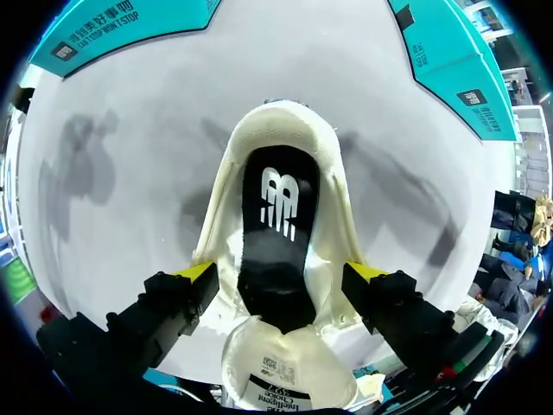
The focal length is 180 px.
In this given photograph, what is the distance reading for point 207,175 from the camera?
173mm

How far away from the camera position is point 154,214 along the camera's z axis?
0.168m

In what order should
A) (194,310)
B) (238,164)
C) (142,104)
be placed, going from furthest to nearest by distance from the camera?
(142,104)
(238,164)
(194,310)

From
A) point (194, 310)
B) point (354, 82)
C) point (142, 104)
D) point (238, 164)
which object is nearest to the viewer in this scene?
point (194, 310)

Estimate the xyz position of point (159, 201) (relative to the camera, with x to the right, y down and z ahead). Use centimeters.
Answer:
(-13.1, 0.3, 16.8)

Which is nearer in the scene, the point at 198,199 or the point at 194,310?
the point at 194,310

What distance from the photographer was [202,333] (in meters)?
0.196

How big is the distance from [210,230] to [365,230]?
0.182 m

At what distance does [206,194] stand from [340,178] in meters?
0.131

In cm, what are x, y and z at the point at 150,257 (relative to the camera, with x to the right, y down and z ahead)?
(-15.7, 7.0, 17.3)

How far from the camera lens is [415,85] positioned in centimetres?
19.3

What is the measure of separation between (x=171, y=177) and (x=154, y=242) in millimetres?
80

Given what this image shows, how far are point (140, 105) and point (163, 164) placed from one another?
86 millimetres

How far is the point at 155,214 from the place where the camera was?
16.9 centimetres

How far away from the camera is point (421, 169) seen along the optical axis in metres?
0.212

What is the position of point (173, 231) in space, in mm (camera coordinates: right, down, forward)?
(-118, 35, 174)

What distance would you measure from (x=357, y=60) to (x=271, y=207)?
0.220m

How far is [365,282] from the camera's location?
7.6 centimetres

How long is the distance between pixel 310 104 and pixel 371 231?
0.169 meters

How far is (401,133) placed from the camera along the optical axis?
0.652 ft

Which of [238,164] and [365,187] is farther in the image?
[365,187]

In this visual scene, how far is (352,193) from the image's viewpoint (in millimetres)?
198

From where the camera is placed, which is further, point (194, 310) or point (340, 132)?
point (340, 132)
